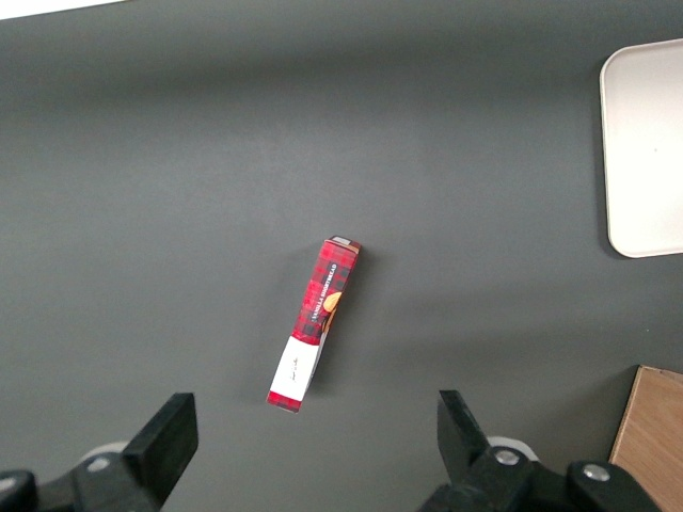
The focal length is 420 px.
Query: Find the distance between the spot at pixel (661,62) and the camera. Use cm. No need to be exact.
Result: 52 cm.
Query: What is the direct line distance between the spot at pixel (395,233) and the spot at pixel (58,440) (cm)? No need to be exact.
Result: 59 cm.
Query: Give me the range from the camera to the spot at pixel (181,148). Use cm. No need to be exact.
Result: 56 cm.
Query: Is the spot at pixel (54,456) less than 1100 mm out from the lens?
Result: Yes.
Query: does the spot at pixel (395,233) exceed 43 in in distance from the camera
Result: No.
